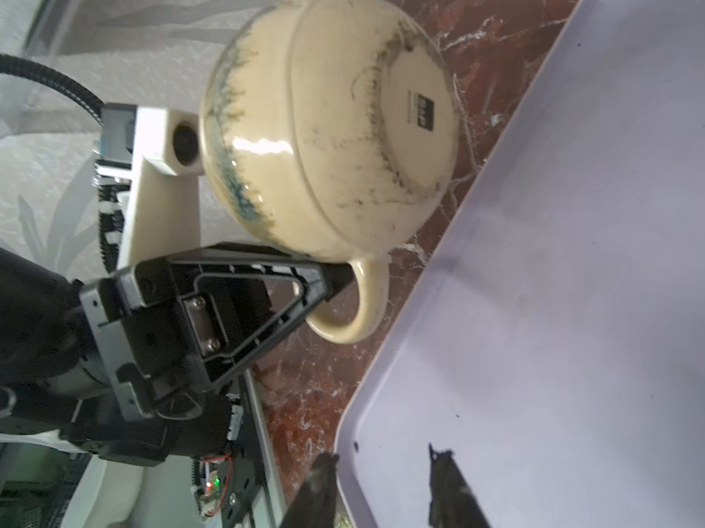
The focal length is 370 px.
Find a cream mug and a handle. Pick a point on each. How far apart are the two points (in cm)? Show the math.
Cream mug: pixel (331, 109), depth: about 11.8 cm
Handle: pixel (371, 269), depth: about 16.0 cm
Difference in the image plane: about 5.1 cm
Depth difference = 16.0 - 11.8 = 4.2 cm
Distance = sqrt(difference in the image plane^2 + depth difference^2) = sqrt(5.1^2 + 4.2^2) = 6.6 cm
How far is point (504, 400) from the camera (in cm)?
19.9
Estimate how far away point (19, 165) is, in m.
0.52
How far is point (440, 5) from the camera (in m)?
0.42
